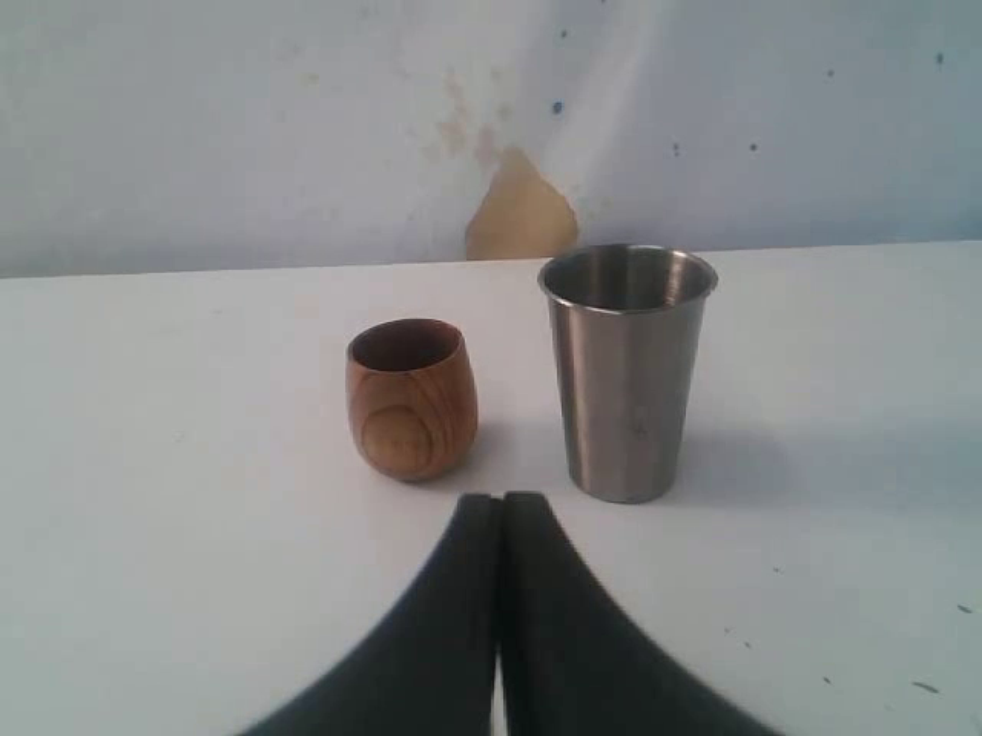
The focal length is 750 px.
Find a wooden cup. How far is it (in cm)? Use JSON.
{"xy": [410, 379], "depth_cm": 37.8}
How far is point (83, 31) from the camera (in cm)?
64.2
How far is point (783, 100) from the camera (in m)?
0.656
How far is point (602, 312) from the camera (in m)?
0.342
